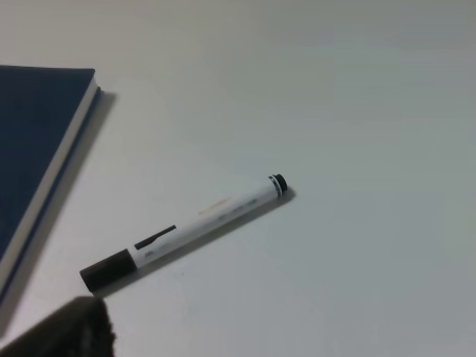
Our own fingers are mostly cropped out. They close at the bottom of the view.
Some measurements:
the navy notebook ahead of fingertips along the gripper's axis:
14.3 inches.
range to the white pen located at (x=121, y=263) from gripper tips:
12.3 inches.
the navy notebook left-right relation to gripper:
Left.
